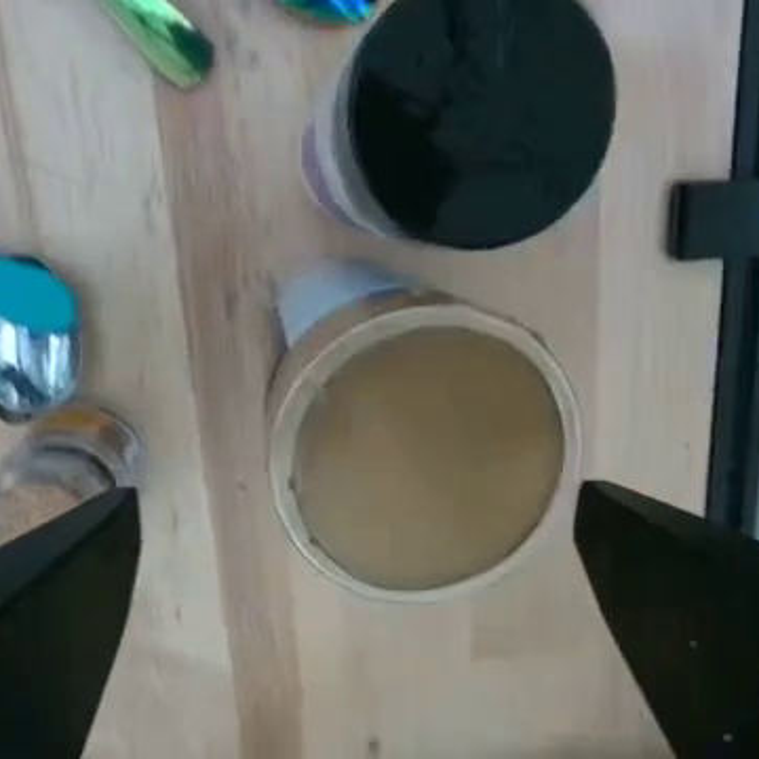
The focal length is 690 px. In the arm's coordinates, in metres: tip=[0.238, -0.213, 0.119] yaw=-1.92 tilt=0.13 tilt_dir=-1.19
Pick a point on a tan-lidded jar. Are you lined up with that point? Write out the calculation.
Tan-lidded jar: at (422, 443)
Going straight down, the gripper lands at: (336, 464)
Gap right in the picture ≈ 0.016 m
Gap up in the picture ≈ 0.004 m
Picture right, in the arm's axes = (cos(yaw), sin(yaw)) = (cos(-1.92), sin(-1.92)) = (-0.342, -0.940)
Picture up, in the arm's axes = (-sin(yaw), cos(yaw)) = (0.940, -0.342)
Move = gap right * picture right + gap up * picture up = 0.016 * (-0.342, -0.940) + 0.004 * (0.940, -0.342) = (-0.002, -0.016) m
Target = tip + move = (0.238, -0.213) + (-0.002, -0.016) = (0.236, -0.229) m
Distance to move = sqrt((-0.002)^2 + (-0.016)^2) = 0.016 m
Lined up (within 0.02 m)? 0.016 < 0.02, so yes
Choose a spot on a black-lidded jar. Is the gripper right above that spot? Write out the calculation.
Black-lidded jar: at (475, 117)
Going straight down, the gripper lands at: (336, 464)
Gap right in the picture ≈ 0.020 m
Gap up in the picture ≈ 0.059 m
Picture right, in the arm's axes = (cos(yaw), sin(yaw)) = (cos(-1.92), sin(-1.92)) = (-0.342, -0.940)
Picture up, in the arm's axes = (-sin(yaw), cos(yaw)) = (0.940, -0.342)
Move = gap right * picture right + gap up * picture up = 0.020 * (-0.342, -0.940) + 0.059 * (0.940, -0.342) = (0.049, -0.039) m
Target = tip + move = (0.238, -0.213) + (0.049, -0.039) = (0.287, -0.252) m
Distance to move = sqrt(0.049^2 + (-0.039)^2) = 0.063 m
Lined up (within 0.02 m)? 0.063 >= 0.02, so no
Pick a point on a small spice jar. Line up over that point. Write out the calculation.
Small spice jar: at (53, 475)
Going straight down, the gripper lands at: (336, 464)
Gap right in the picture ≈ -0.068 m
Gap up in the picture ≈ -0.024 m
Picture right, in the arm's axes = (cos(yaw), sin(yaw)) = (cos(-1.92), sin(-1.92)) = (-0.342, -0.940)
Picture up, in the arm's axes = (-sin(yaw), cos(yaw)) = (0.940, -0.342)
Move = gap right * picture right + gap up * picture up = -0.068 * (-0.342, -0.940) + (-0.024) * (0.940, -0.342) = (0.001, 0.072) m
Target = tip + move = (0.238, -0.213) + (0.001, 0.072) = (0.239, -0.141) m
Distance to move = sqrt(0.001^2 + 0.072^2) = 0.072 m
Lined up before the move (within 0.02 m)? 0.072 >= 0.02, so no
